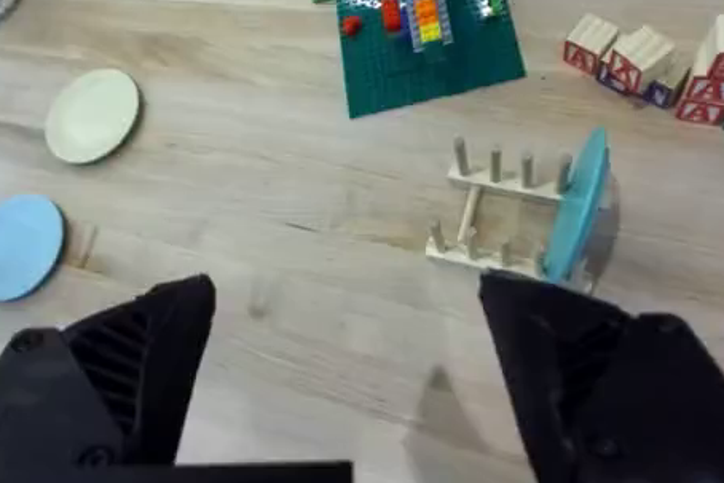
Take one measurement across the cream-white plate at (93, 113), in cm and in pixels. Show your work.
Physical span: about 11.6 cm
Opposite edges: (54, 155), (131, 78)
Apparent span = sqrt((131 - 54)^2 + (155 - 78)^2) = 109 px
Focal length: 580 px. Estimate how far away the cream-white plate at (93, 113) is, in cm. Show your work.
Distance = focal length * physical span / apparent span = 580 * 11.6 / 109 = 61.7 cm
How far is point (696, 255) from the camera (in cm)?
42.3
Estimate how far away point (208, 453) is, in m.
0.476
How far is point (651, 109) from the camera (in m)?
0.468
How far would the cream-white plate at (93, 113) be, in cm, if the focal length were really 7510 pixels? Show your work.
Distance = focal length * physical span / apparent span = 7510 * 11.6 / 109 = 799.2 cm
